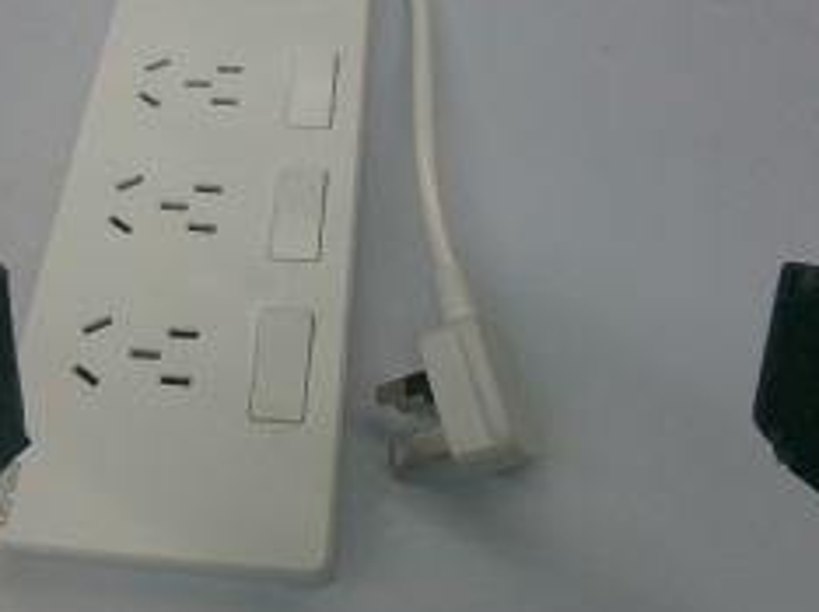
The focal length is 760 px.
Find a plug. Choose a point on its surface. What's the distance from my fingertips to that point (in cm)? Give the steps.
Where the fingertips would meet: pixel (374, 284), depth ≈ 11.2 cm
Plug: pixel (467, 389), depth ≈ 18.2 cm
Ahead = object depth - fingertip depth = 18.2 - 11.2 = 7.0 cm
Right of the fingertips ≈ 2.8 cm
Down from the fingertips ≈ 2.9 cm
Total distance = √(ahead² + right² + down²) = √(7.0² + 2.8² + 2.9²) = 8.1 cm
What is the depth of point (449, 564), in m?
0.19
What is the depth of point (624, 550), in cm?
19.4
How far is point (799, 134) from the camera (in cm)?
24.8
